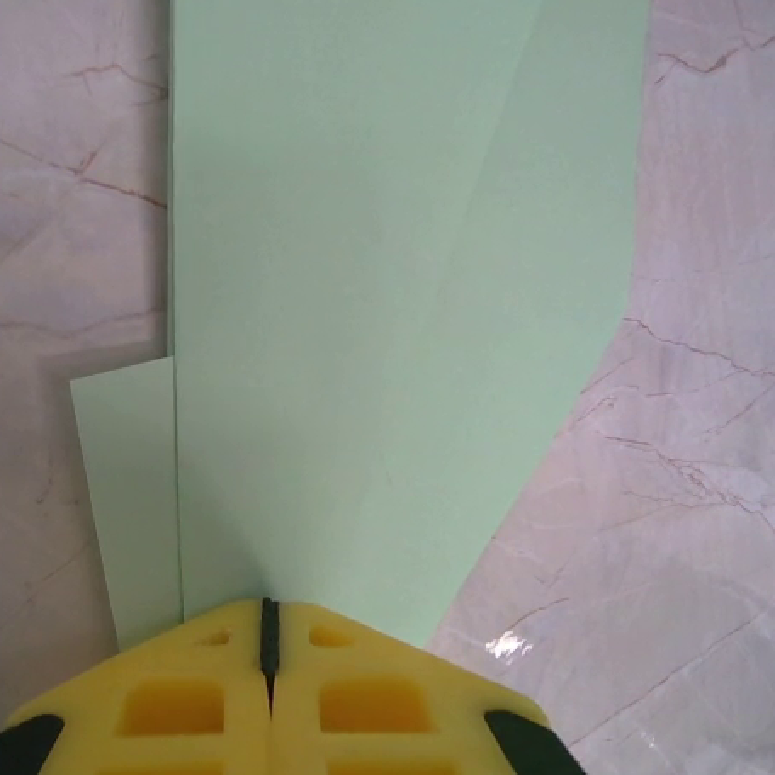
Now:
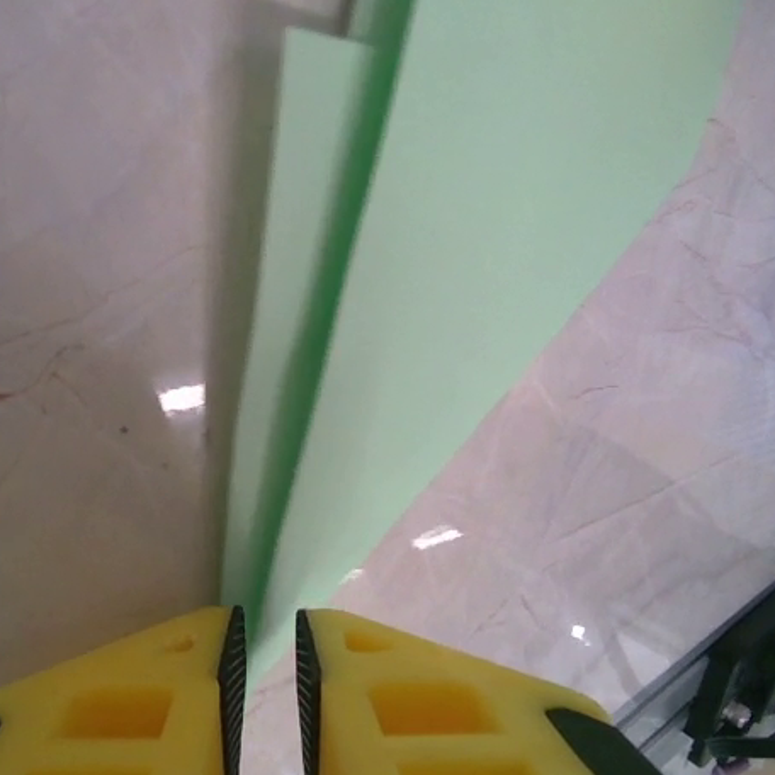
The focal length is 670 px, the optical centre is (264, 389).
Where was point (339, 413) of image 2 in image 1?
hidden
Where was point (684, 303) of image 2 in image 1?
[632, 492]
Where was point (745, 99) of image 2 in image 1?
[646, 286]
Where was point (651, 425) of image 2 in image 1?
[628, 621]
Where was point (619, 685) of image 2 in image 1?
out of view
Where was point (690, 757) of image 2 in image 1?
out of view
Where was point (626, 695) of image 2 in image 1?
out of view
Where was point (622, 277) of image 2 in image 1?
[540, 494]
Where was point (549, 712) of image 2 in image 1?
on the gripper
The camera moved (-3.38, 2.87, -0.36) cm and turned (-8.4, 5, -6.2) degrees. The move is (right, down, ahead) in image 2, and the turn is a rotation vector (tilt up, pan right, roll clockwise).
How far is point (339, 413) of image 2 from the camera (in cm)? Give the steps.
In image 1: hidden, so can't triangulate
Depth ~ 9.9 cm
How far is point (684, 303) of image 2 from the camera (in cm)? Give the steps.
In image 1: (632, 492)
Lens distortion: small
Without the rotation = (632, 492) rotated by (8.4, -5, 6.2) degrees = (547, 425)
Parallax in x = 547 - 684 = -137 px
Pixels from centre = 547 - 264 = 283 px
Depth = (focal length * move right - pixels from centre * move ahead) / parallax = (670 * (-3.38) - 283 * (-0.36)) / (-137) = (-2264.6 - (-101.88)) / (-137) = -2162.72 / (-137) = 15.8 cm
